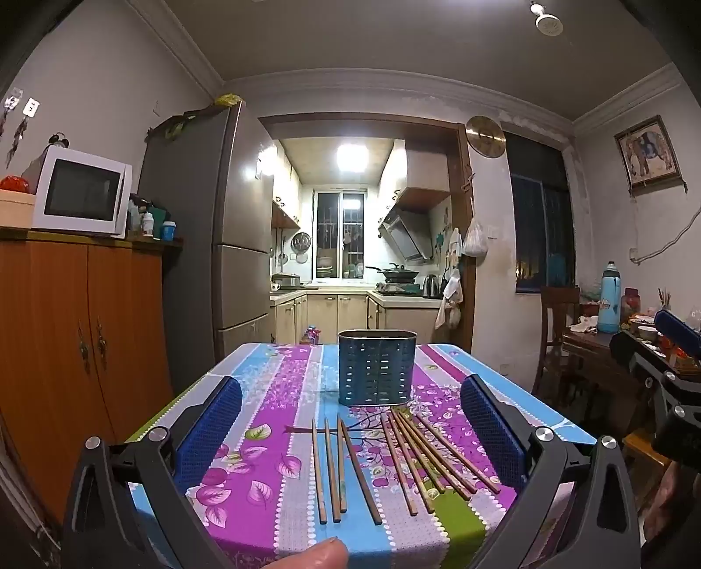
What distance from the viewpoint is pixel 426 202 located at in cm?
225.9

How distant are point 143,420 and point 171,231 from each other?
764 millimetres

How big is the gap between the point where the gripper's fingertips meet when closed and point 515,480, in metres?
0.09

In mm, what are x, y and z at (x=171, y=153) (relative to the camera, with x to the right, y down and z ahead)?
(-885, -722, 984)

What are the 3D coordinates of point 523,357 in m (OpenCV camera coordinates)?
(1.335, 0.454, 1.728)

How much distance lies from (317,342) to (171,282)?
2.33m

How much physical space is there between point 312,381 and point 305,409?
0.471ft

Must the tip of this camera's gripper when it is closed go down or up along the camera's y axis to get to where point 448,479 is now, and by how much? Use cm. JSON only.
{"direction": "down", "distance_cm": 19.9}

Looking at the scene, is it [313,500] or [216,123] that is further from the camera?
[216,123]

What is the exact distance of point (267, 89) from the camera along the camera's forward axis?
1535 mm

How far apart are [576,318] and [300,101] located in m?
2.70

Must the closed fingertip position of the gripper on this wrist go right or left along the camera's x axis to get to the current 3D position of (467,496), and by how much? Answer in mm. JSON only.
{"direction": "right", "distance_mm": 141}

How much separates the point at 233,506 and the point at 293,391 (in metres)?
0.34

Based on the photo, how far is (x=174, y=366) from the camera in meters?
1.03

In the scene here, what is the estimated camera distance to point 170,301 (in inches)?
40.01

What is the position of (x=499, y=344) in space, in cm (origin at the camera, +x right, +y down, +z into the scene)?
(107.5, 33.4, 170.7)

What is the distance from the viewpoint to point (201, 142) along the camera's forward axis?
96.5 cm

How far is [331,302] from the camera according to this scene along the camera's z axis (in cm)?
343.0

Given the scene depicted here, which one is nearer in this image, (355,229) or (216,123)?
(216,123)

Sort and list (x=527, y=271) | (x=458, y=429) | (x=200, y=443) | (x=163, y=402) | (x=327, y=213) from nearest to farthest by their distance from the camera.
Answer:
(x=200, y=443) < (x=458, y=429) < (x=163, y=402) < (x=527, y=271) < (x=327, y=213)

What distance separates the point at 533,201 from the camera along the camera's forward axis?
1.72m

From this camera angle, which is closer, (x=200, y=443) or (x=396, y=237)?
(x=200, y=443)

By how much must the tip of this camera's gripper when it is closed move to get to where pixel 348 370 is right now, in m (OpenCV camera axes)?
(-0.001, 0.102, 0.367)

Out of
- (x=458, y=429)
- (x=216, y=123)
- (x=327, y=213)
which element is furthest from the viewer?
(x=327, y=213)

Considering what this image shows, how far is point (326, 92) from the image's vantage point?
1.56 m

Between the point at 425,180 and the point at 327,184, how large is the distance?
2165mm

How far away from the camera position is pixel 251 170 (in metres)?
1.16
